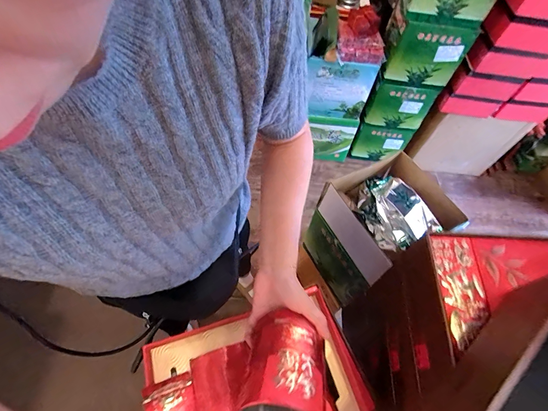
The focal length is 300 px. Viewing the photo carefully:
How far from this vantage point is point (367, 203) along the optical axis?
85.4 cm

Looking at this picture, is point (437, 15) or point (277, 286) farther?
point (437, 15)

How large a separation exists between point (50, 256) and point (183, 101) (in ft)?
0.511

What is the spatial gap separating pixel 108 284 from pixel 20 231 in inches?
4.87

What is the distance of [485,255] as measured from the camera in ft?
1.380

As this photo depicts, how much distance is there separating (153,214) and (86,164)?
6.6 centimetres

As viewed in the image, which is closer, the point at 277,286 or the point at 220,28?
the point at 220,28

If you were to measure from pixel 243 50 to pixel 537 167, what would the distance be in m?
2.170

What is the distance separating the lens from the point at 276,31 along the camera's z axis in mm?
229

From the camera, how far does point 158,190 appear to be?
247mm

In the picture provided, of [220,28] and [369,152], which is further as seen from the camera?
[369,152]

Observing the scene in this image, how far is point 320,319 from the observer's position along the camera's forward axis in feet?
1.279

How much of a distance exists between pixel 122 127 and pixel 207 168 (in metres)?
0.075

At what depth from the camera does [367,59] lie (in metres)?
1.277

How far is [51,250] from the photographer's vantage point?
0.225m

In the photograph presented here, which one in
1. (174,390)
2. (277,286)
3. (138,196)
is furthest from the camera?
(174,390)

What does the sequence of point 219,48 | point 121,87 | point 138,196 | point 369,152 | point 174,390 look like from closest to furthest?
point 121,87 → point 219,48 → point 138,196 → point 174,390 → point 369,152

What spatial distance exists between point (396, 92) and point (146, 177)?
1.411m

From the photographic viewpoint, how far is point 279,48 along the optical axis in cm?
23.9

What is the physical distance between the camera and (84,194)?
0.726ft

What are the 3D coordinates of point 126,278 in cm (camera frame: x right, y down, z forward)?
(-16.2, 8.0, 32.3)

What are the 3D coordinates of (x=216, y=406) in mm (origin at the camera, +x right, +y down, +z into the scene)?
(-85, 297, 435)

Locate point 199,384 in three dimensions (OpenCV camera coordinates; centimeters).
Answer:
(-11.5, 27.8, 45.9)
